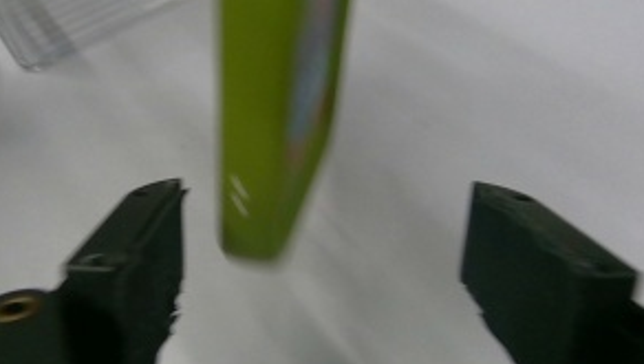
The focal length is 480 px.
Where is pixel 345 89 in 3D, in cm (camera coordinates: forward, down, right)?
(22.5, -4.3, 1.0)

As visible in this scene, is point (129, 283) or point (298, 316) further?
point (298, 316)

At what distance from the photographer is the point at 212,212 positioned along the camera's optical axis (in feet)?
0.613

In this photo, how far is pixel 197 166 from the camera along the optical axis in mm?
201

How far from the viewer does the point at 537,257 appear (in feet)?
0.252

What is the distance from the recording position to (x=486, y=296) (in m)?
0.092

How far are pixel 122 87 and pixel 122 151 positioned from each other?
0.143ft

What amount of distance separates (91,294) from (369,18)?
22.6cm

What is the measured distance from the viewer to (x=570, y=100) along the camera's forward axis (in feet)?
0.715

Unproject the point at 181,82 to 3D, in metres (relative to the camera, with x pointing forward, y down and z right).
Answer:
(0.232, -0.049, -0.070)

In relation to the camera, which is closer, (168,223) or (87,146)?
(168,223)

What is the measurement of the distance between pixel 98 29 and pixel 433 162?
0.198m

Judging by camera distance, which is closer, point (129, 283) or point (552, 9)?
point (129, 283)

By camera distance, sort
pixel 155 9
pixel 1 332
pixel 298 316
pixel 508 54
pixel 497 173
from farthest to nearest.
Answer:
pixel 155 9 → pixel 508 54 → pixel 497 173 → pixel 298 316 → pixel 1 332

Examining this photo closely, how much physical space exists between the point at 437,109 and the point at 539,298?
0.492ft

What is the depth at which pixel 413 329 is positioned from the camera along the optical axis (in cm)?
15.9

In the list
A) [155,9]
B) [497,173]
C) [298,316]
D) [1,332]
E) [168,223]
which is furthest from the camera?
[155,9]

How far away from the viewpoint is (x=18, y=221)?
18.7 cm

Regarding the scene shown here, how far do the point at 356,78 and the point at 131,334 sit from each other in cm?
18.3

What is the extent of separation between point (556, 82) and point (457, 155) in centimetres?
6.5

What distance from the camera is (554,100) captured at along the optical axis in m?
0.218

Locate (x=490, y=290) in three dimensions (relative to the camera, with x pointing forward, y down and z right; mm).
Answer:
(90, 20, 30)

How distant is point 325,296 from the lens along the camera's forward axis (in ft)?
0.546
